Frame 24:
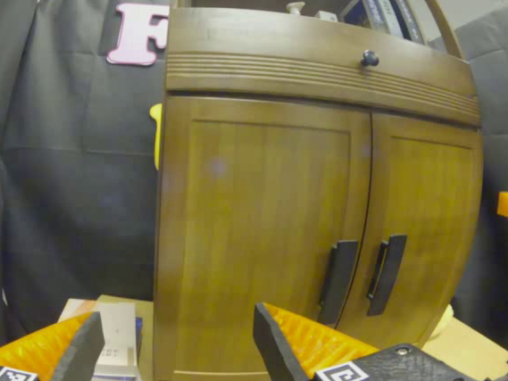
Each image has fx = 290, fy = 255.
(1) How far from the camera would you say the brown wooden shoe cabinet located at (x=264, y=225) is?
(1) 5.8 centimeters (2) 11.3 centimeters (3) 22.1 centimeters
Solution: 2
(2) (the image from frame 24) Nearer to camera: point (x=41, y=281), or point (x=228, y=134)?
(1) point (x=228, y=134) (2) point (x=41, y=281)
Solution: 1
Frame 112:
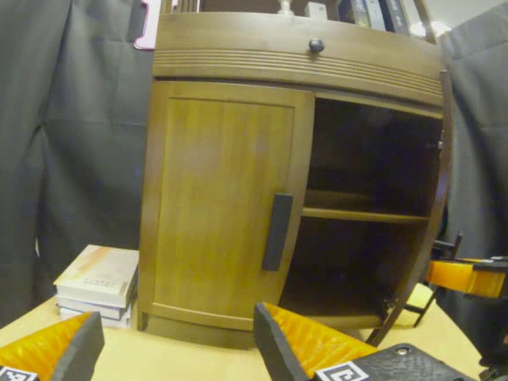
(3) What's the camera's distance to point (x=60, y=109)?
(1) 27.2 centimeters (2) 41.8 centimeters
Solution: 1
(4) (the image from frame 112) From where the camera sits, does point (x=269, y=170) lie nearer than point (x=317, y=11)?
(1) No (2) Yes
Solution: 2
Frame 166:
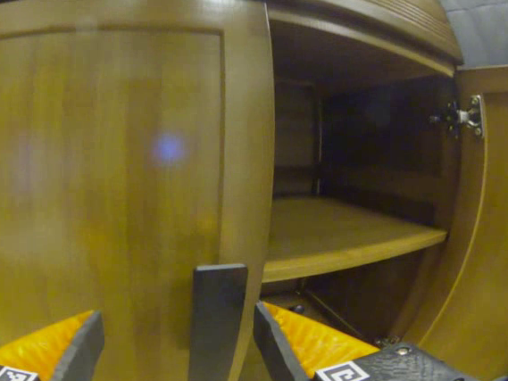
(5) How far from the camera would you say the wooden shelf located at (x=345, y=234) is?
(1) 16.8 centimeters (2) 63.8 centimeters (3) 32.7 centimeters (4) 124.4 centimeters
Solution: 3
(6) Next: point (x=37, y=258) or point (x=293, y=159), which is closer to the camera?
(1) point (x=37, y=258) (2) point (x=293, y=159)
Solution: 1
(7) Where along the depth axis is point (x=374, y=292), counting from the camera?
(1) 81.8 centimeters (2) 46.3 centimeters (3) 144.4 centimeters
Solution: 2
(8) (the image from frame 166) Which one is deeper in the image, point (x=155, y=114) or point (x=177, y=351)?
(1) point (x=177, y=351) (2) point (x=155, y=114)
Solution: 1
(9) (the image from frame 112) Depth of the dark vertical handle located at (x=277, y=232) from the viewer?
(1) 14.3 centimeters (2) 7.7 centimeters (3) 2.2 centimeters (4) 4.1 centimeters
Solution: 1
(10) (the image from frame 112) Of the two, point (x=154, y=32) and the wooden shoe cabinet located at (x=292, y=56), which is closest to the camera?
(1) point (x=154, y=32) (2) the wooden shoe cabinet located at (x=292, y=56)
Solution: 2
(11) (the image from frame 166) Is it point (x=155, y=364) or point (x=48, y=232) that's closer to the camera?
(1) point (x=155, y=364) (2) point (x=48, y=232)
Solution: 2
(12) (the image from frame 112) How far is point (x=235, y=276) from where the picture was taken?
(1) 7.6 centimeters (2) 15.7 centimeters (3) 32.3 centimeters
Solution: 2
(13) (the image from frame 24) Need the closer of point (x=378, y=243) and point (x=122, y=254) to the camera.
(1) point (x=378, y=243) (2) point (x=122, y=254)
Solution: 1
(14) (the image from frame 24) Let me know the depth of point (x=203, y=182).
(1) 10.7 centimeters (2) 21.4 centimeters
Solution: 1
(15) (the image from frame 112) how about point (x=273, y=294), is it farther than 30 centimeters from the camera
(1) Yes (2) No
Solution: 2
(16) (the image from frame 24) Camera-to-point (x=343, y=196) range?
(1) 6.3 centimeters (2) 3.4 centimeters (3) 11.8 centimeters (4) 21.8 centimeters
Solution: 3
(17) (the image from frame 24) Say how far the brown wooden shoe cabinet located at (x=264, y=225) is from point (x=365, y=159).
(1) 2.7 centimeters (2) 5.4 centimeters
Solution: 2
